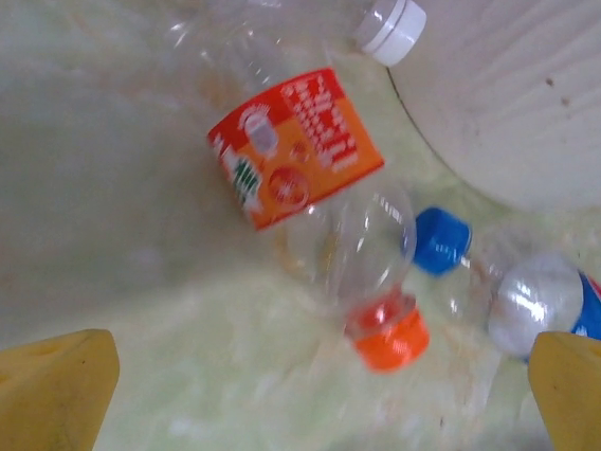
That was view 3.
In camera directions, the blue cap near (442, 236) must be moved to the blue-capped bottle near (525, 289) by 41 mm to the right, 25 mm down and 5 mm forward.
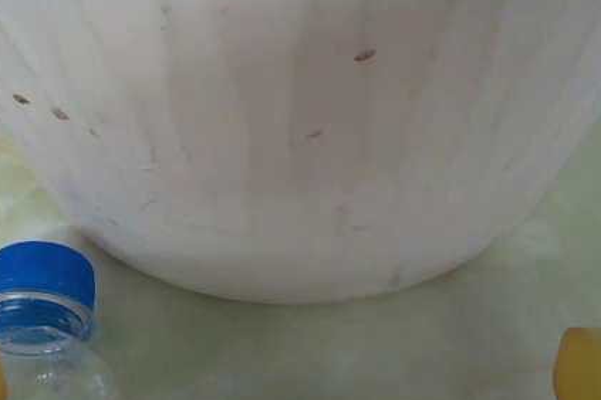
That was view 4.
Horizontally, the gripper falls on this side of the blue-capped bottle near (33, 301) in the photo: right
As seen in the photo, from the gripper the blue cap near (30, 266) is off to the left.
